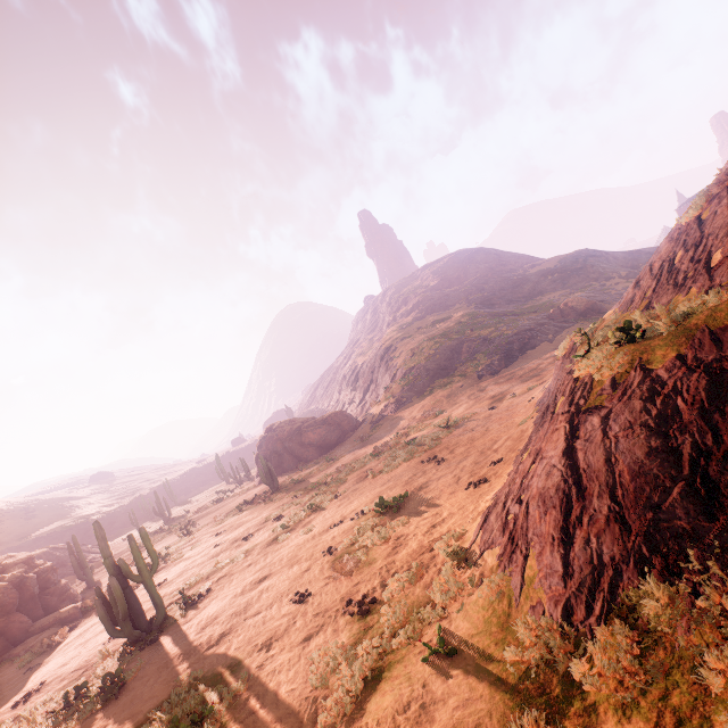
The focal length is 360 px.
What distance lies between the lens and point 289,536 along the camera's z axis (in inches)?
581

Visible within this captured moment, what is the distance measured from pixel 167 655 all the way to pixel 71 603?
1526 cm

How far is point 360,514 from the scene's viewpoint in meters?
13.3

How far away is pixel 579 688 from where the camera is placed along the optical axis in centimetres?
408

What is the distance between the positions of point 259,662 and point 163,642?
515 centimetres

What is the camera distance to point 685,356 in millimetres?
5434

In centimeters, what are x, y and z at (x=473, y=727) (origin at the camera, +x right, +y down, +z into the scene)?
(127, 421, 422)

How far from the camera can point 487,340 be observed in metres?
39.5

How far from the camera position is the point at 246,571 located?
42.7 ft

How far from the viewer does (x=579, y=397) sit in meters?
6.82

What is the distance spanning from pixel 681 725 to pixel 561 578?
1828 millimetres

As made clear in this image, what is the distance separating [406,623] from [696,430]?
18.0ft

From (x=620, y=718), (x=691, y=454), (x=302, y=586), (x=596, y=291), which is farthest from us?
(x=596, y=291)

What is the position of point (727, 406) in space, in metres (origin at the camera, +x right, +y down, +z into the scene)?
(4.71, 0.55, 4.72)

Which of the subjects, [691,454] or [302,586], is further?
[302,586]

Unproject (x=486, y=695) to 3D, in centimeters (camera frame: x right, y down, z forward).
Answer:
(152, 411, 451)

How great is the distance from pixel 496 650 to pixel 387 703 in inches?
66.3

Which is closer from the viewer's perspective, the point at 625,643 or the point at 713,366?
the point at 625,643

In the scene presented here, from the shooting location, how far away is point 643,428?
5309 mm

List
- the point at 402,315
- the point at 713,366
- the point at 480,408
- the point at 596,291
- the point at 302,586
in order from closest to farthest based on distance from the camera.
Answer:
the point at 713,366 → the point at 302,586 → the point at 480,408 → the point at 596,291 → the point at 402,315

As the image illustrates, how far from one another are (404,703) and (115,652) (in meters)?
10.8

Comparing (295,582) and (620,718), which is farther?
(295,582)

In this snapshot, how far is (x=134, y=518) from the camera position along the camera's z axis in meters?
40.6
